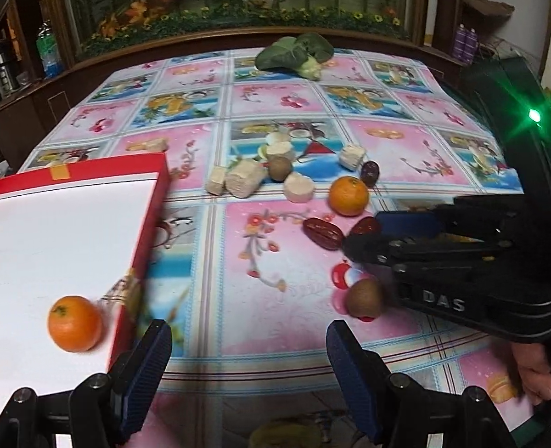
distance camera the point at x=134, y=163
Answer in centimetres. 23.4 centimetres
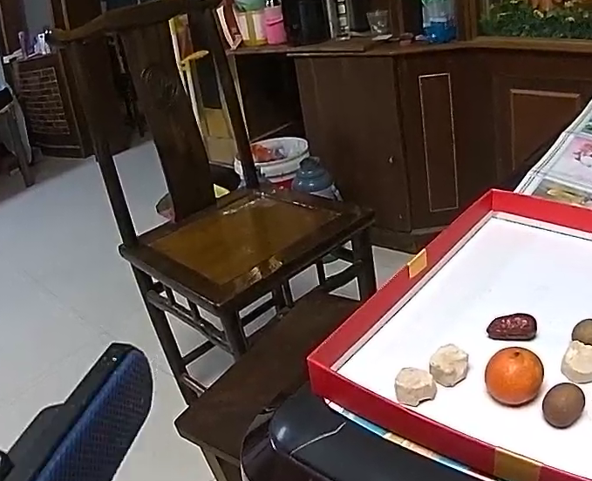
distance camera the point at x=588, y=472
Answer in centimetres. 23.0 centimetres
